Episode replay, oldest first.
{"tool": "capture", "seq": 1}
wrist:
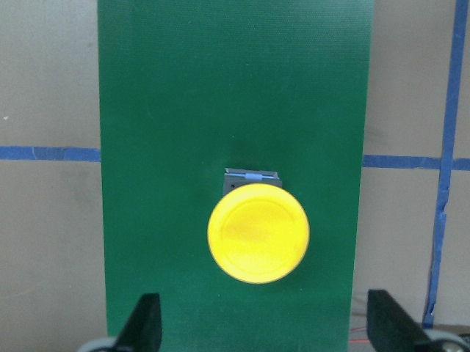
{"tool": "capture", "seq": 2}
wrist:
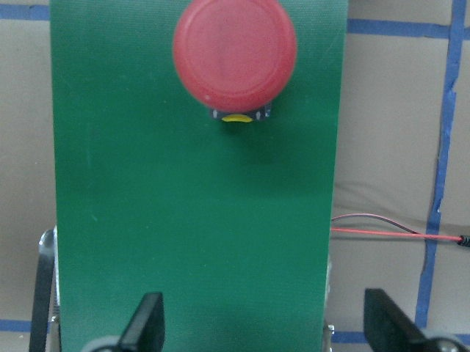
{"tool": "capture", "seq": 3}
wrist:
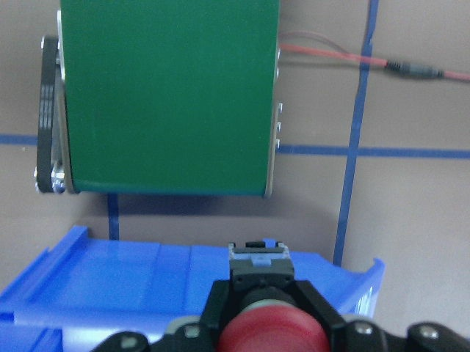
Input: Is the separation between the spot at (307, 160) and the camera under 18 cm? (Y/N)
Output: N
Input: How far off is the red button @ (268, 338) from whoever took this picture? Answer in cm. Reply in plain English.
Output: Approximately 10.6 cm.
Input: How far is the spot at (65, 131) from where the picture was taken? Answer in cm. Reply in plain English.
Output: I'd say 25.1 cm.
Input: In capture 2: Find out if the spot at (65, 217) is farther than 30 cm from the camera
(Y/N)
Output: N
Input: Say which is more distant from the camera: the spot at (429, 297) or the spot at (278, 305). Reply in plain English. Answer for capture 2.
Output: The spot at (429, 297), by depth.
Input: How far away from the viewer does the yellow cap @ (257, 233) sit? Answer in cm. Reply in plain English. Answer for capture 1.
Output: I'd say 15.3 cm.
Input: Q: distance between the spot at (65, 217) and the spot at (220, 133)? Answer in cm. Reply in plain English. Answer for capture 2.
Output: Somewhere around 9.5 cm.
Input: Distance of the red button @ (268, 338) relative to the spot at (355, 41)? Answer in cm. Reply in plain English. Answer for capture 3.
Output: My estimate is 29.5 cm.
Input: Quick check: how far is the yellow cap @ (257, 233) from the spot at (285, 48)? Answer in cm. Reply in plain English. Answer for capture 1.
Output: About 10.3 cm.
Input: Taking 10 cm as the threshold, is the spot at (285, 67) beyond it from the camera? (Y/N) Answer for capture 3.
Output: Y
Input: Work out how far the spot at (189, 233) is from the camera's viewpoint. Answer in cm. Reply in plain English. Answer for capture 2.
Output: Somewhere near 18.5 cm.
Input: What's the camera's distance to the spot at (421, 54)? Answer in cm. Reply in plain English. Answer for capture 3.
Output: Approximately 32.7 cm.
